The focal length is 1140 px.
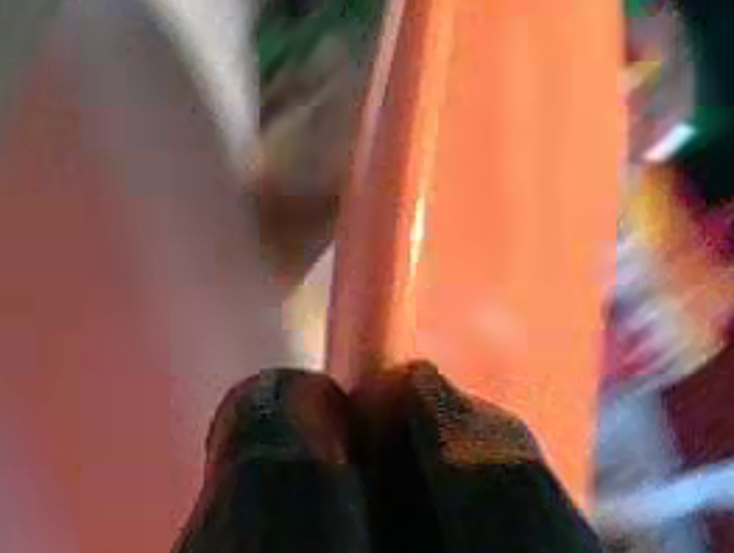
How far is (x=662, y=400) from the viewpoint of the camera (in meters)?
0.460

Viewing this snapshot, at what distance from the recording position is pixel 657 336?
42.2 centimetres

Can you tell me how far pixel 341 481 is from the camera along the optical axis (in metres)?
0.075

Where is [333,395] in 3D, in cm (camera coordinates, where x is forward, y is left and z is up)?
(9.2, 0.3, -1.0)

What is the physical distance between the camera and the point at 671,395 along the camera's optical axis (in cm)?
46.0

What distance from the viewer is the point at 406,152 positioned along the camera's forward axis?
105 mm

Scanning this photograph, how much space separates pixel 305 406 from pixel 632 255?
1.063 feet

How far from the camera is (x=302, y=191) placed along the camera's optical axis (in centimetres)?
39.2

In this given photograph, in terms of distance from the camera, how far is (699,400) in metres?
0.458

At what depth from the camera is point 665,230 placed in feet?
1.340

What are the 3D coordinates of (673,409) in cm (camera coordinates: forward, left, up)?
(45.9, -12.1, -5.3)

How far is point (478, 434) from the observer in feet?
0.275

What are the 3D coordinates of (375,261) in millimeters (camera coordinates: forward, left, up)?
(102, -1, 1)
